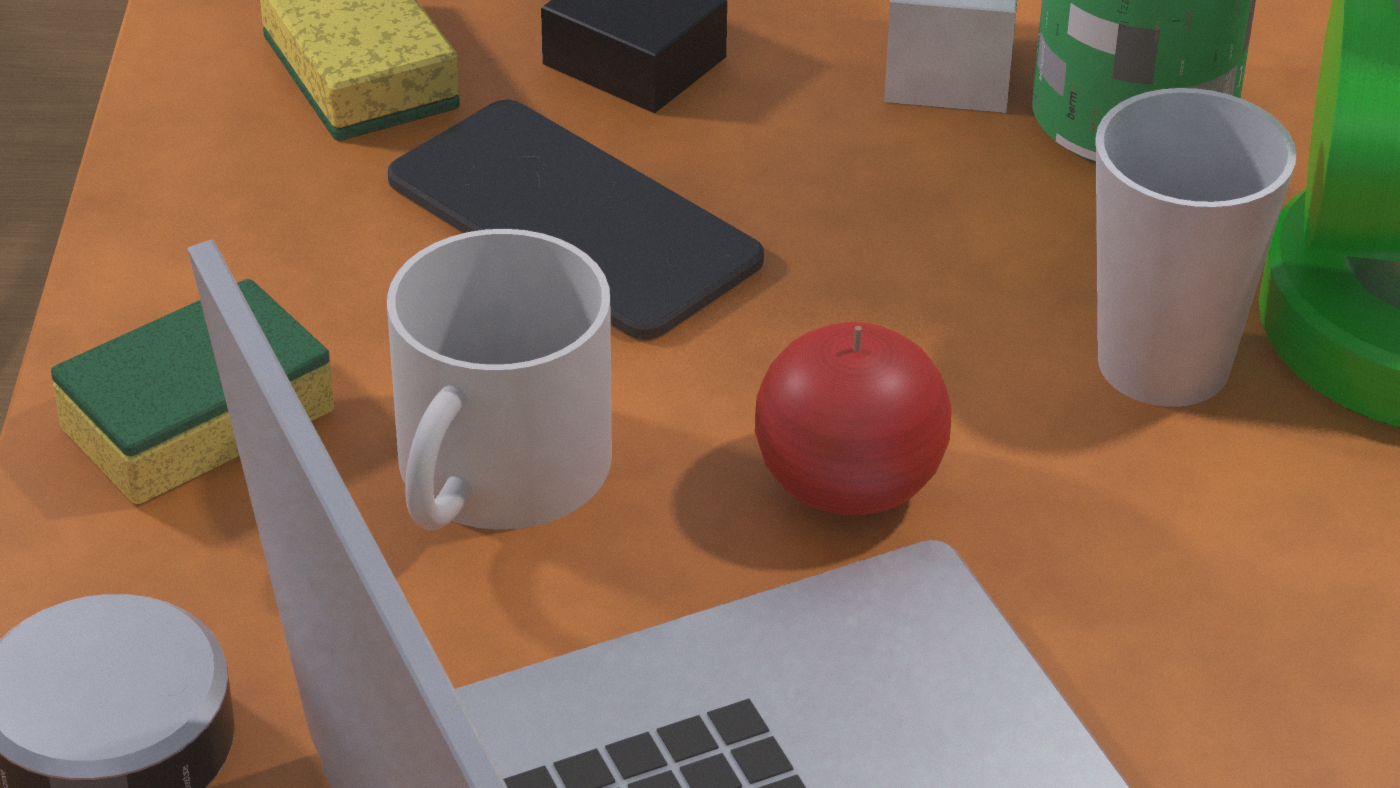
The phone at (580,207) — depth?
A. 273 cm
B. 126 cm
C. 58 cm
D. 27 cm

B. 126 cm

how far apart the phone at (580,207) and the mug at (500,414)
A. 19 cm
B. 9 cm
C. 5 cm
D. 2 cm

A. 19 cm

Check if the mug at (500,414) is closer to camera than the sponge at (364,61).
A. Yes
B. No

A. Yes

